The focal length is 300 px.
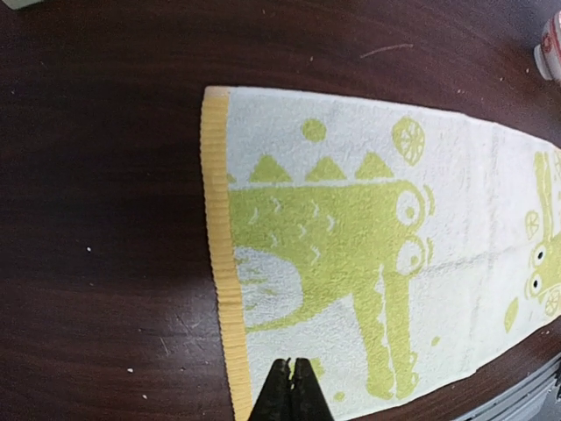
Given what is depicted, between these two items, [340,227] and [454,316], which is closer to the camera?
[340,227]

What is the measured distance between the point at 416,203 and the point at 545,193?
22.8 centimetres

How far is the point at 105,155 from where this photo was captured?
5.52 inches

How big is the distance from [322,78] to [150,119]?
10.7 cm

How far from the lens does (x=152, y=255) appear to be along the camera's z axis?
0.500 ft

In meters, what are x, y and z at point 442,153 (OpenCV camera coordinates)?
(0.119, -0.051, 0.204)

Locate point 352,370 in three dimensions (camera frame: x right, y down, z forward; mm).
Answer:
(48, 112, 196)

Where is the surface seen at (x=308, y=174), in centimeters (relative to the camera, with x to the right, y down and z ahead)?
(1.3, -2.6, 17.4)

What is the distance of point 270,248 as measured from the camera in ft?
0.561

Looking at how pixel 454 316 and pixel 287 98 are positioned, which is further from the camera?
pixel 454 316

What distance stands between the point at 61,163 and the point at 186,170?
76 millimetres

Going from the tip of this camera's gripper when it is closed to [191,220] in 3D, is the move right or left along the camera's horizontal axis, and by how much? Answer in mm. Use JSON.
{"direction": "left", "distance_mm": 55}

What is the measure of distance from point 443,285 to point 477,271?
0.151 feet

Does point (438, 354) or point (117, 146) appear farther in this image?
point (438, 354)

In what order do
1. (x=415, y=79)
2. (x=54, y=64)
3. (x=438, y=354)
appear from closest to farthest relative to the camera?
(x=54, y=64) → (x=415, y=79) → (x=438, y=354)

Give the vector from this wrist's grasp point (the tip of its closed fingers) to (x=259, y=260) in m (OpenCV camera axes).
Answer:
(-0.018, -0.029, 0.077)

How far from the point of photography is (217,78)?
0.154 m

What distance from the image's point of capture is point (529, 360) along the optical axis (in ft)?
0.959

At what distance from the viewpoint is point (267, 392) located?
0.071m

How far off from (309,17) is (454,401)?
0.379 metres

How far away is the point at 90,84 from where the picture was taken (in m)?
0.133

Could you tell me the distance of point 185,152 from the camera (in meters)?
0.154

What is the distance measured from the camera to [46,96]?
0.408 ft

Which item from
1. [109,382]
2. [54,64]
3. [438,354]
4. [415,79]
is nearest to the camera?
[54,64]

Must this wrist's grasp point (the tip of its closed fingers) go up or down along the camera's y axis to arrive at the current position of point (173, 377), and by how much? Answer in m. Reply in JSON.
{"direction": "down", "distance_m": 0.048}

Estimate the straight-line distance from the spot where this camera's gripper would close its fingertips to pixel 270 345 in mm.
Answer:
88

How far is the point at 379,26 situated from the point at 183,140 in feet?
0.535
